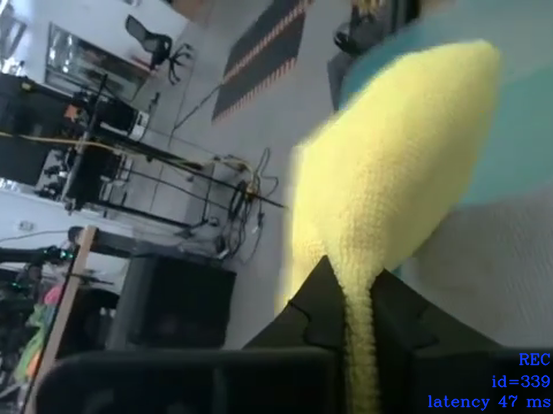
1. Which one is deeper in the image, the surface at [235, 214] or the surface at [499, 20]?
surface at [235, 214]
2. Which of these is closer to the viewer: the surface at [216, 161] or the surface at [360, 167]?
surface at [360, 167]
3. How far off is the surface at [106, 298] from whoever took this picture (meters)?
2.72
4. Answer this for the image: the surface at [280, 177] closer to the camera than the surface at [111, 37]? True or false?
True
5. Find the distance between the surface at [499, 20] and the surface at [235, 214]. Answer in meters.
2.38
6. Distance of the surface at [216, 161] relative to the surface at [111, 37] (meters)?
3.35
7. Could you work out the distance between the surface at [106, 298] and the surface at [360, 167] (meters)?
2.96
